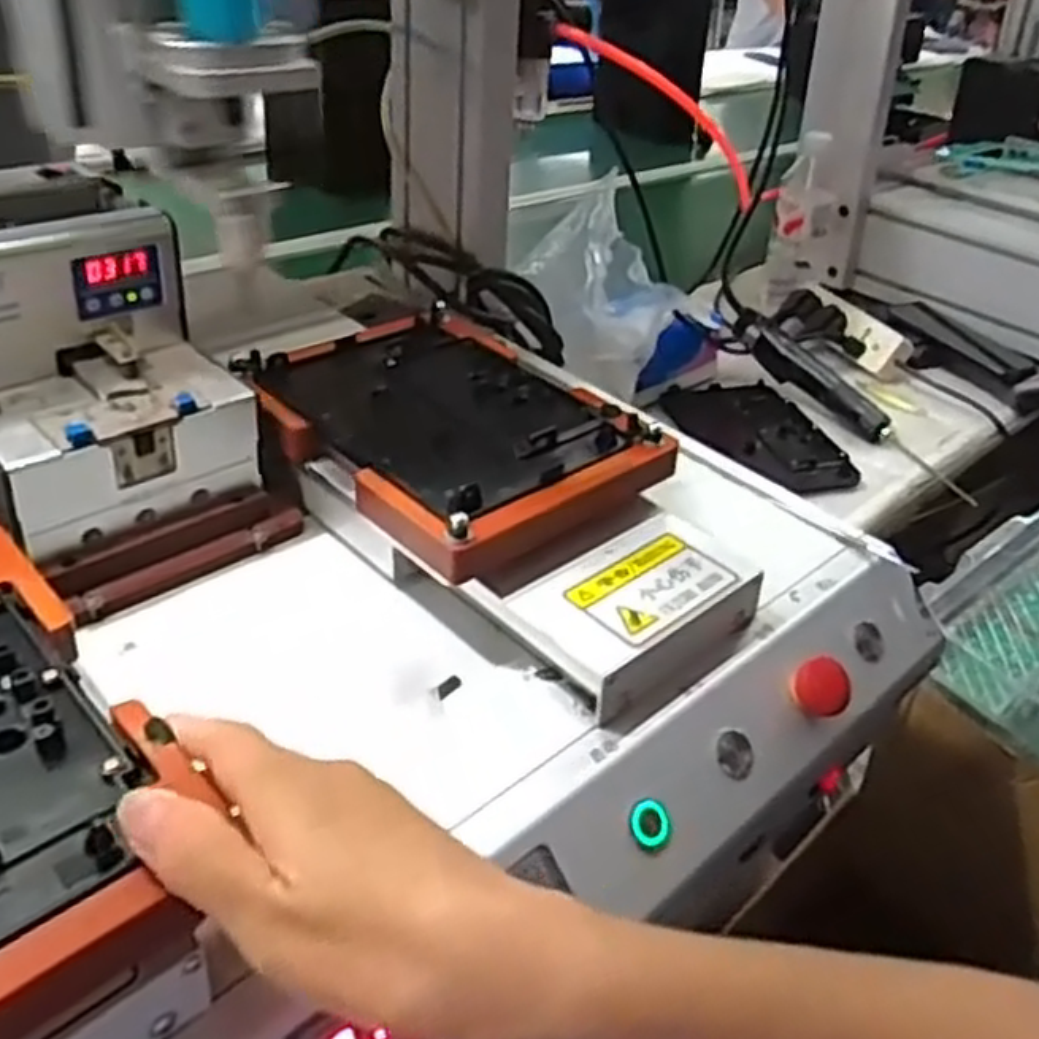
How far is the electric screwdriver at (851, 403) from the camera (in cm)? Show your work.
Opposite edges: (745, 349), (975, 500)
Physical size across the view ~ 28.0 cm
Apparent size = sqrt((975 - 745)**2 + (500 - 349)**2) = 275 px
Focal length ~ 1030 px
Distance from the camera = focal length * physical size / apparent size = 1030 * 28.0 / 275 = 104.9 cm
